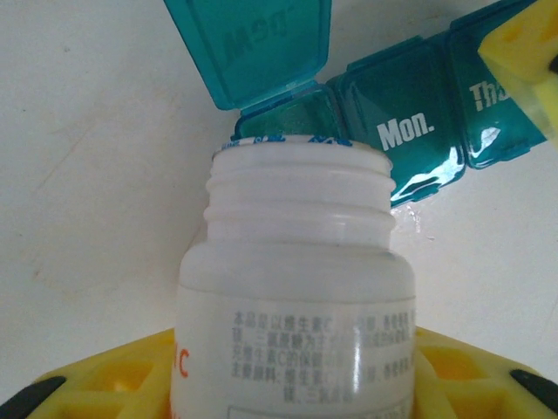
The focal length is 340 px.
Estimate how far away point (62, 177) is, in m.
0.102
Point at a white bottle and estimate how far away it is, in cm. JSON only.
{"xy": [296, 288], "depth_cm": 5.3}
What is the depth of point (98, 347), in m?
0.119
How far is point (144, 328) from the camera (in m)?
0.119
